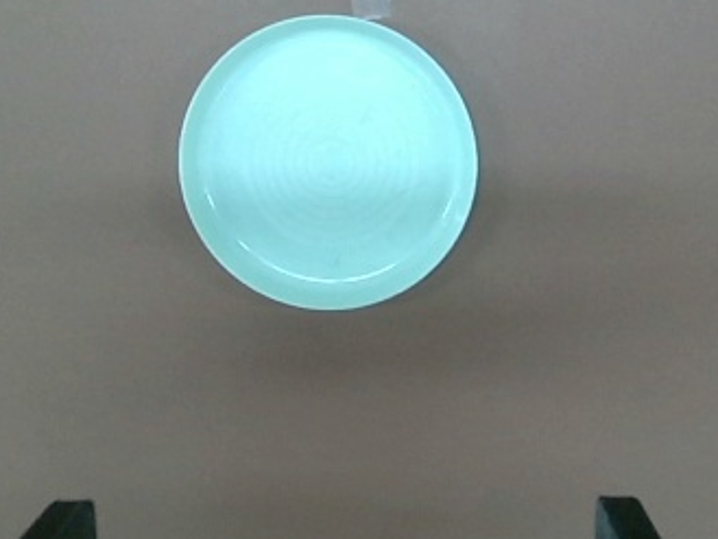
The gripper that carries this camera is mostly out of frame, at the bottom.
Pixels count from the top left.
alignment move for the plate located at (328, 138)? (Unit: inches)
left: 1.4 inches and up: 2.6 inches
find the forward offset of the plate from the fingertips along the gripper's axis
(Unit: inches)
14.9 inches
